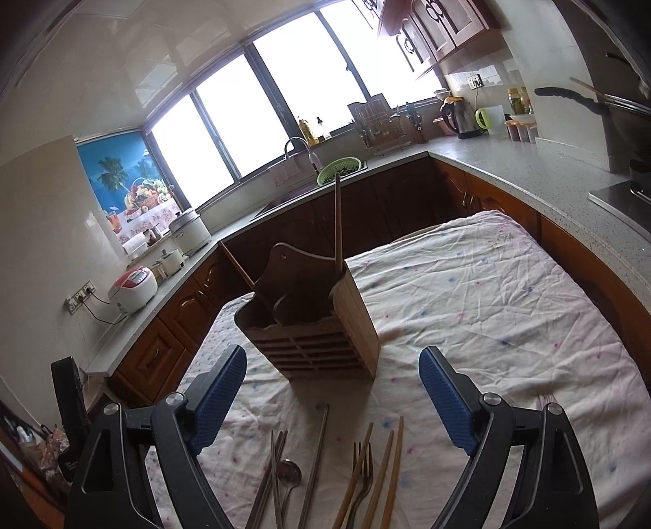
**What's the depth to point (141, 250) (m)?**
approx. 1.489m

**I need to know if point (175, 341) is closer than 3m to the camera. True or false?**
true

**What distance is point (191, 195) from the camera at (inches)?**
approx. 85.8in

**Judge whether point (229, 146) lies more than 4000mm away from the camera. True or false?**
false

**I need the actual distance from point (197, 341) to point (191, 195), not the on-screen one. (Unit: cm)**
approx. 169.3cm

